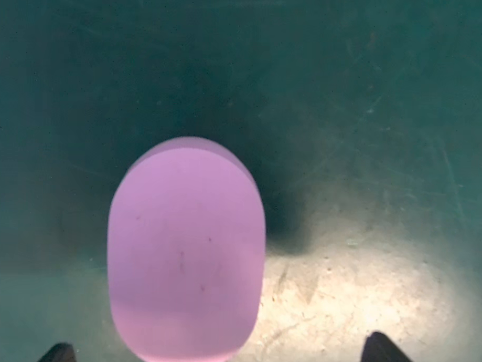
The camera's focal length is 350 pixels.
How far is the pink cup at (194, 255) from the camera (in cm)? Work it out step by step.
True span: about 4.1 cm
Opposite edges: (107, 255), (264, 255)
Apparent span = 264 - 107 = 157 px
Distance from the camera = focal length * true span / apparent span = 350 * 4.1 / 157 = 9.1 cm
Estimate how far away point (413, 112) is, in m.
0.112
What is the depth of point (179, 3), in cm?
10.3
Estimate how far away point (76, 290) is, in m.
0.120
